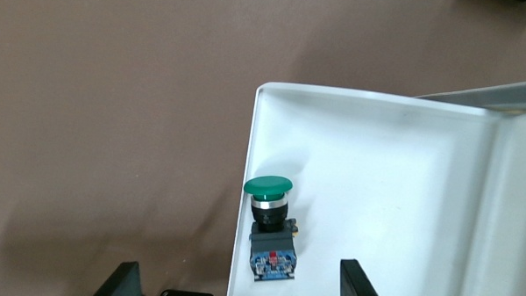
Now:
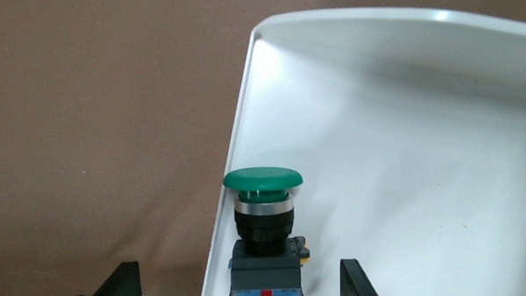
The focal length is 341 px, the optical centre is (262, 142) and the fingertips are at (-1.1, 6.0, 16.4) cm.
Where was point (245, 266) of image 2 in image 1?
[259, 238]
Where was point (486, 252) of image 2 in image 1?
[415, 222]
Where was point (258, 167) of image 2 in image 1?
[264, 176]
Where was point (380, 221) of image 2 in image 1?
[344, 207]
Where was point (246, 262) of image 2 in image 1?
[260, 236]
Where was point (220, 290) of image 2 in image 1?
[245, 249]
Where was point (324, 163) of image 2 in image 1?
[307, 171]
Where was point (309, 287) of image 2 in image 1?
[299, 250]
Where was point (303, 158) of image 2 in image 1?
[294, 165]
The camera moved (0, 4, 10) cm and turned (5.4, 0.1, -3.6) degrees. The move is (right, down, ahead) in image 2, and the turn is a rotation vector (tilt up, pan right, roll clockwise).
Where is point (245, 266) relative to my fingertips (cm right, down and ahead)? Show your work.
Match in image 1: (259, 238)
Lens distortion: small
Corrected for the turn = (259, 238) rotated by (-5.4, -0.1, 3.6) degrees = (251, 273)
Shift in y = 273 - 266 = 7 px, too small to triangulate
Depth by eye ≈ 16.7 cm
Right of the camera = (x - centre x) · depth / focal length = (245 - 262) · 16.7 / 341 = -0.8 cm
Down from the camera = (y - centre y) · depth / focal length = (266 - 142) · 16.7 / 341 = 6.1 cm
Offset = (right, down, depth) - fingertips = (-0.8, 6.1, 16.7) - (-1.1, 6.0, 16.4) = (0.3, 0.1, 0.3) cm
Between the fingers? yes
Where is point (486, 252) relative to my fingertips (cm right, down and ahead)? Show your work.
Match in image 1: (415, 222)
Lens distortion: small
Corrected for the turn = (415, 222) rotated by (-5.4, -0.1, 3.6) degrees = (412, 267)
Shift in x = 412 - 486 = -74 px
Pixels from centre = 412 - 262 = 150 px
Depth = (focal length · move right - pixels from centre · move ahead) / shift = (341 · 0 - 150 · 10) / (-74) = (0 - 1500) / (-74) = -1500 / (-74) = 20.3 cm
Right of the camera ≈ 13.6 cm
Down from the camera ≈ 6.6 cm
Offset = (right, down, depth) - fingertips = (13.6, 6.6, 20.3) - (-1.1, 6.0, 16.4) = (14.7, 0.6, 3.9) cm
Between the fingers? no
